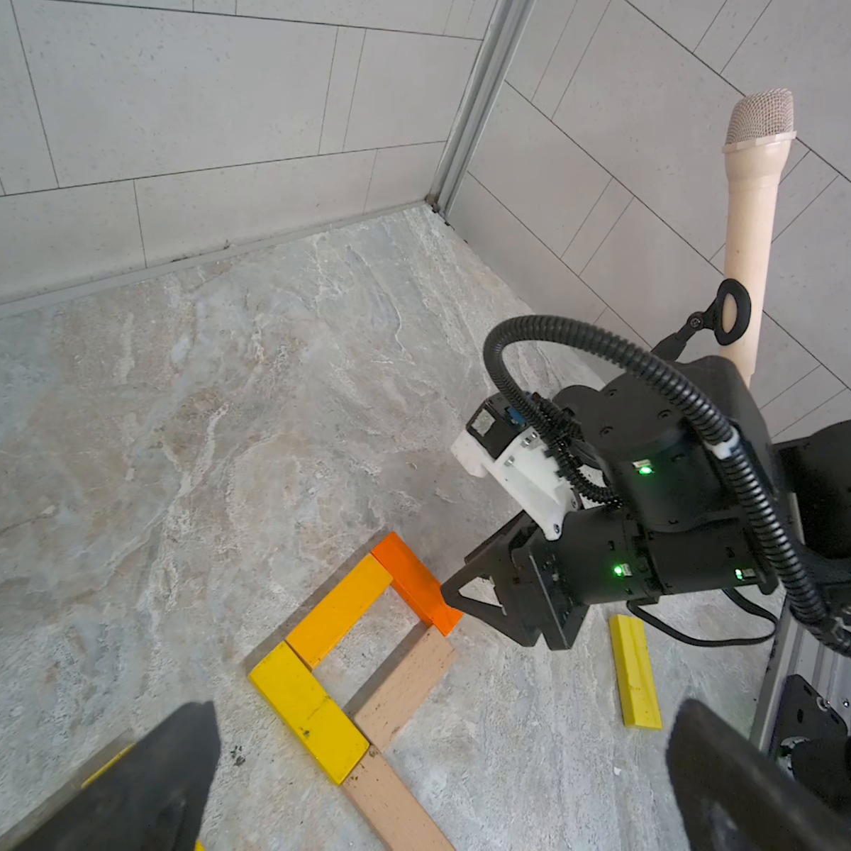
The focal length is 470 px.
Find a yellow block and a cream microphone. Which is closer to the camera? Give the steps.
Yellow block: pixel (285, 681), depth ≈ 32.3 cm
Cream microphone: pixel (762, 134), depth ≈ 36.4 cm
Depths: 32.3 < 36.4
Answer: yellow block
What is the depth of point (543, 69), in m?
0.61
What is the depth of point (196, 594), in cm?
33.8
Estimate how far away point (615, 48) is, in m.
0.55
